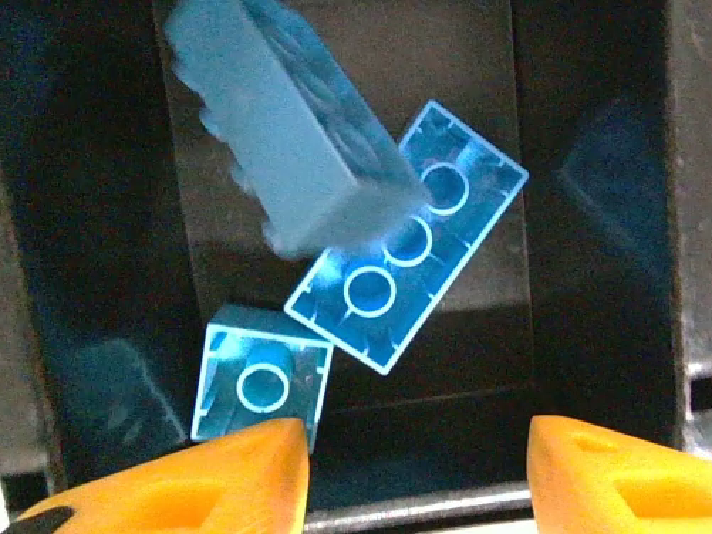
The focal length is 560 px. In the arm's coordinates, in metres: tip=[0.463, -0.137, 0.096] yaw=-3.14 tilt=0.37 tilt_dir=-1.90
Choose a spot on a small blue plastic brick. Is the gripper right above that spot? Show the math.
Small blue plastic brick: at (367, 298)
Where the gripper would land: (393, 354)
Gap right in the picture: about -0.007 m
Gap up in the picture: about 0.014 m
Picture right, in the arm's axes = (cos(yaw), sin(yaw)) = (cos(-3.14), sin(-3.14)) = (-1.000, -0.002)
Picture up, in the arm's axes = (-sin(yaw), cos(yaw)) = (0.002, -1.000)
Move = gap right * picture right + gap up * picture up = -0.007 * (-1.000, -0.002) + 0.014 * (0.002, -1.000) = (0.007, -0.014) m
New position = tip + move = (0.463, -0.137) + (0.007, -0.014) = (0.470, -0.151) m
Length of the move = sqrt(0.007^2 + (-0.014)^2) = 0.016 m
Lined up (within 0.02 m)? 0.016 < 0.02, so yes
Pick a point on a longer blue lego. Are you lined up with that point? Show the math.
Longer blue lego: at (333, 182)
Where the gripper would land: (393, 354)
Gap right in the picture: about -0.014 m
Gap up in the picture: about 0.044 m
Picture right, in the arm's axes = (cos(yaw), sin(yaw)) = (cos(-3.14), sin(-3.14)) = (-1.000, -0.002)
Picture up, in the arm's axes = (-sin(yaw), cos(yaw)) = (0.002, -1.000)
Move = gap right * picture right + gap up * picture up = -0.014 * (-1.000, -0.002) + 0.044 * (0.002, -1.000) = (0.014, -0.044) m
New position = tip + move = (0.463, -0.137) + (0.014, -0.044) = (0.477, -0.181) m
Length of the move = sqrt(0.014^2 + (-0.044)^2) = 0.046 m
Lined up (within 0.02 m)? 0.046 >= 0.02, so no
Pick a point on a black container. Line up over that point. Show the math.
Black container: at (105, 230)
Where the gripper would land: (393, 354)
Gap right in the picture: about -0.059 m
Gap up in the picture: about 0.035 m
Picture right, in the arm's axes = (cos(yaw), sin(yaw)) = (cos(-3.14), sin(-3.14)) = (-1.000, -0.002)
Picture up, in the arm's axes = (-sin(yaw), cos(yaw)) = (0.002, -1.000)
Move = gap right * picture right + gap up * picture up = -0.059 * (-1.000, -0.002) + 0.035 * (0.002, -1.000) = (0.059, -0.035) m
New position = tip + move = (0.463, -0.137) + (0.059, -0.035) = (0.522, -0.172) m
Length of the move = sqrt(0.059^2 + (-0.035)^2) = 0.069 m
Lined up before moving (within 0.02 m)? 0.069 >= 0.02, so no
